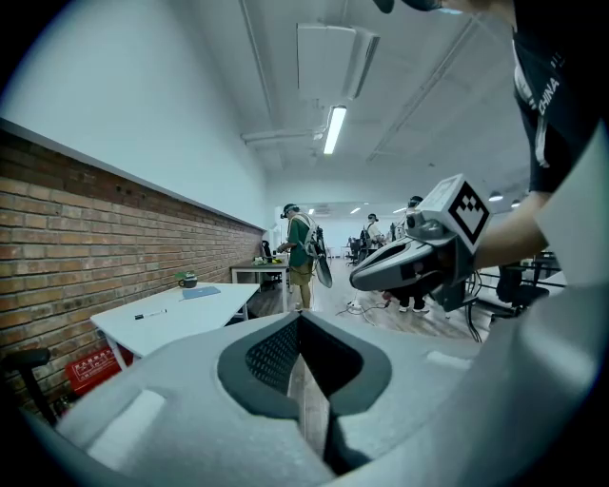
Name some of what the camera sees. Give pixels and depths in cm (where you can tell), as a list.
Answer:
- desk (191, 319): 44.8 cm
- pen (150, 315)

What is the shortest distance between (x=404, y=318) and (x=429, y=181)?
172.36 inches

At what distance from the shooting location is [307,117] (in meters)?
2.043

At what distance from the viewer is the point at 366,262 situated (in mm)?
181

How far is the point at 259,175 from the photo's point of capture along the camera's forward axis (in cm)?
298.8

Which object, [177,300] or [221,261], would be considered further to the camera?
[221,261]

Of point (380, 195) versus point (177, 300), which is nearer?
point (177, 300)

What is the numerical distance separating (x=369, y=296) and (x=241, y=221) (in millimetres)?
2689

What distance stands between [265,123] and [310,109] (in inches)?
31.47

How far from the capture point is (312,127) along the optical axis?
1.905 metres

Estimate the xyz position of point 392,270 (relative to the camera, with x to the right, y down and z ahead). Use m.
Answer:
(0.105, 0.034, 0.146)

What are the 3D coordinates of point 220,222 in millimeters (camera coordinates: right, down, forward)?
(-1028, -241, 1704)

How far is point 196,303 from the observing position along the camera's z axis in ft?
1.952

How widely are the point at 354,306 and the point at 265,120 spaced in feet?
11.229

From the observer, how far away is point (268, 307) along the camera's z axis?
224.9 cm

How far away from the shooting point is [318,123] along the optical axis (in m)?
2.174

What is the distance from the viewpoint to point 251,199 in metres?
2.541

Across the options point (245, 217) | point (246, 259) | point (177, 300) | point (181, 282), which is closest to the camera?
point (177, 300)
